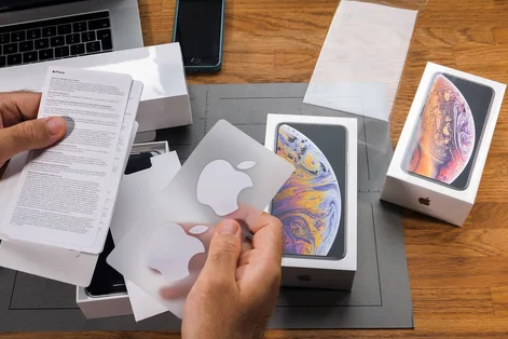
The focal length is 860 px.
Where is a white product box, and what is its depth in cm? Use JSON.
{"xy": [315, 263], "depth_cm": 83.5}
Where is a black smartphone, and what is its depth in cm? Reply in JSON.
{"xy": [103, 269], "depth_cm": 84.7}
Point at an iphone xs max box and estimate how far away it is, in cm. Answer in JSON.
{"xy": [317, 199], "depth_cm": 87.6}
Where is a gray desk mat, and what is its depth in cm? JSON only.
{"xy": [291, 304], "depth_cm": 86.6}
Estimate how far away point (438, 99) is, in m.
0.923
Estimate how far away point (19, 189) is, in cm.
82.5
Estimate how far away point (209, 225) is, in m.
0.833
